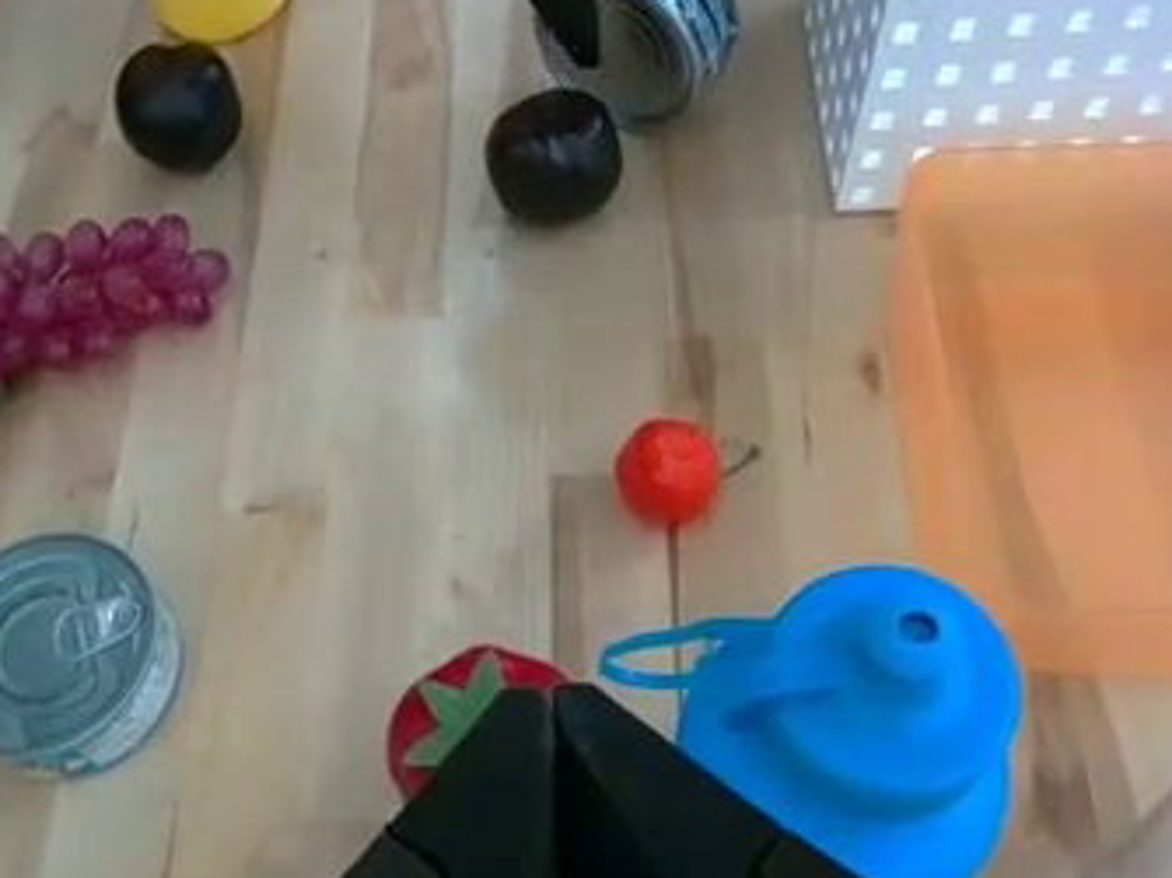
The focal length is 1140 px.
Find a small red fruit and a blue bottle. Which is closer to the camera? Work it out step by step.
Small red fruit: at (446, 701), depth ≈ 34.3 cm
Blue bottle: at (851, 697), depth ≈ 20.4 cm
Compare the depths: 20.4 < 34.3
Closer to the camera: blue bottle
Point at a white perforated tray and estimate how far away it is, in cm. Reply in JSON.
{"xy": [991, 36], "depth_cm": 40.5}
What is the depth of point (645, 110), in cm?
51.1
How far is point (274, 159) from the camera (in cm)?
54.2
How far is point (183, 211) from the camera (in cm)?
53.2
